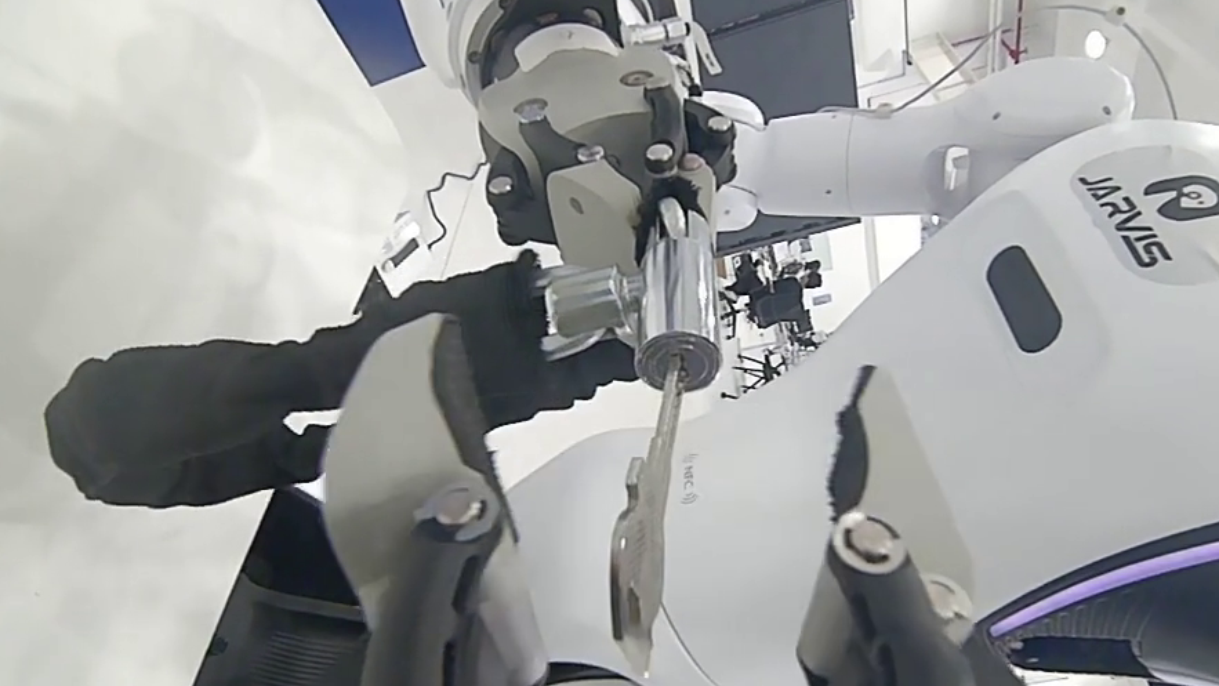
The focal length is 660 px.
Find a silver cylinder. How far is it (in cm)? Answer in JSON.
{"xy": [678, 309], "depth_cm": 14.2}
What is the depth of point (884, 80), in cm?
639.9
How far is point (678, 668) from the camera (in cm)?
42.9
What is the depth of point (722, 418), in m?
0.47
